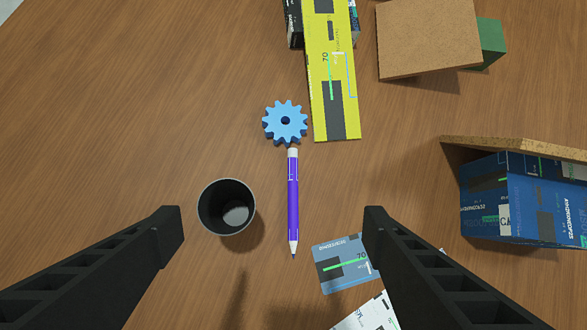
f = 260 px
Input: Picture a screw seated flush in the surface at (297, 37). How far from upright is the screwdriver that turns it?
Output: 90°
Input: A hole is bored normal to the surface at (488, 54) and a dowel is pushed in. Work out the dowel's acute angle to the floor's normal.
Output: 90°
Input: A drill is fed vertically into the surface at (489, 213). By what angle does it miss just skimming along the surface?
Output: 0°
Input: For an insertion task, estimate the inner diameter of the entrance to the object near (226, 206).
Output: 47 mm
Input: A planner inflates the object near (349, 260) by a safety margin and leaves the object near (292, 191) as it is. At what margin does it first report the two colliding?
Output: 18 mm
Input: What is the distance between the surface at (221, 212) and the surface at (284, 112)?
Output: 138 mm
